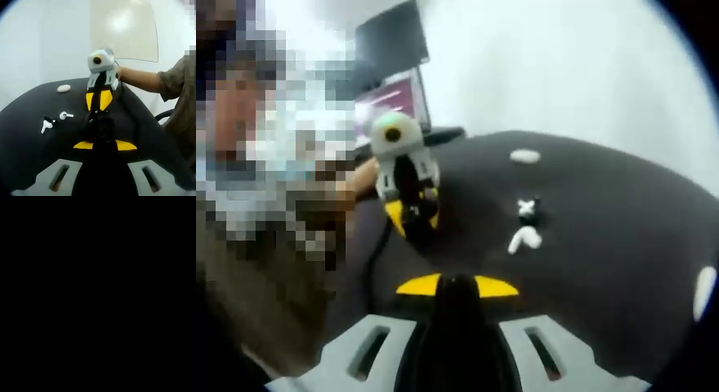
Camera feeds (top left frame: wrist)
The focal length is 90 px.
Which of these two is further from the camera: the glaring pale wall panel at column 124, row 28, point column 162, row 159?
glaring pale wall panel at column 124, row 28
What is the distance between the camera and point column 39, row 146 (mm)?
109
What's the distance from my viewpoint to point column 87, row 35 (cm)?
53
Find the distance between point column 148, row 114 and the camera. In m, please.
0.17
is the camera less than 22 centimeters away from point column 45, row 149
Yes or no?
yes
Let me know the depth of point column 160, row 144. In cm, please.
10
